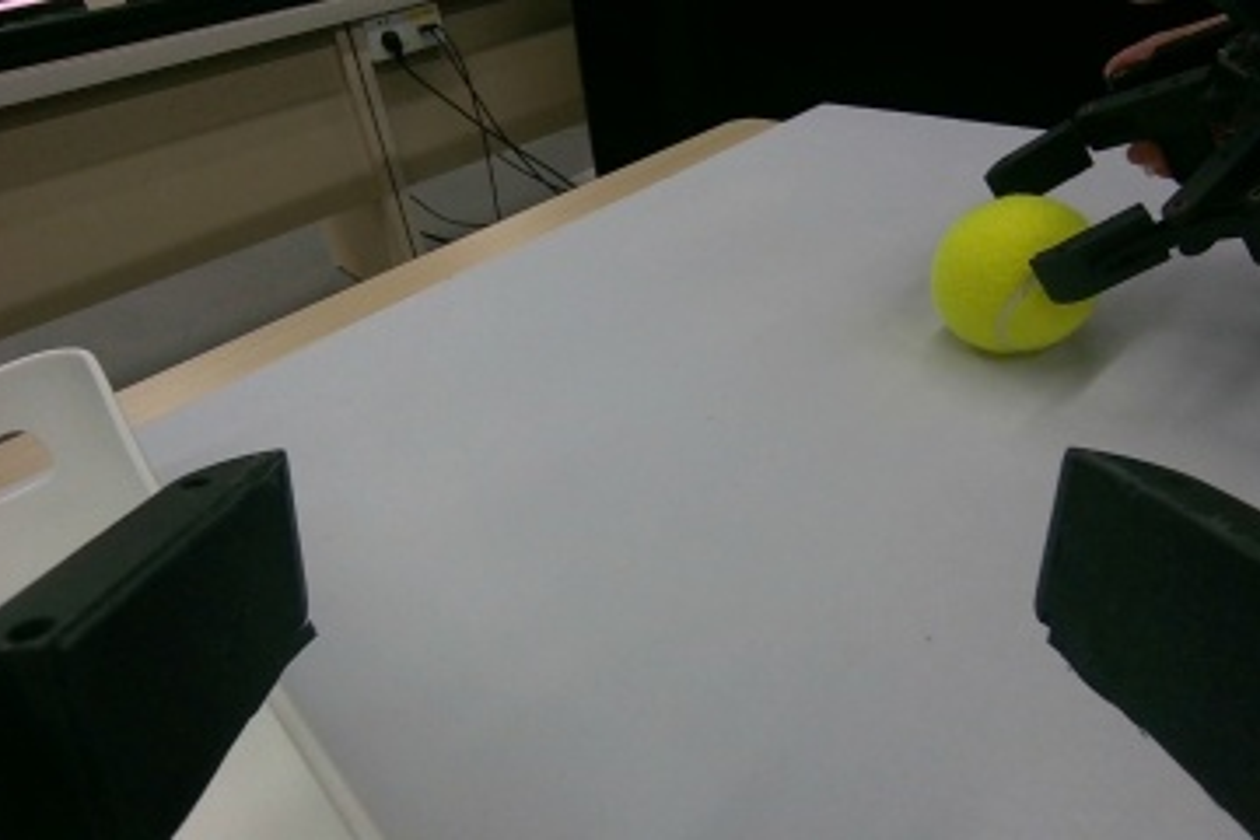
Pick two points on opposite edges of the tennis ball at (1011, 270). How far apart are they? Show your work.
Physical size ≈ 6.4 cm
Endpoints: (1011, 197), (1011, 351)
Size in pixels = 351 - 197 = 154 px
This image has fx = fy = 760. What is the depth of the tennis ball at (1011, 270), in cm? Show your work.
Depth = focal length · physical size / size in pixels = 760 · 6.4 / 154 = 31.6 cm
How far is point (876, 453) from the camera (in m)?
0.30
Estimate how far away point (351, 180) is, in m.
1.64
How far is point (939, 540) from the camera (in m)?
0.26
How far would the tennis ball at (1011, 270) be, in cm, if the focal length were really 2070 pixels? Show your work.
Depth = focal length · physical size / size in pixels = 2070 · 6.4 / 154 = 86.0 cm
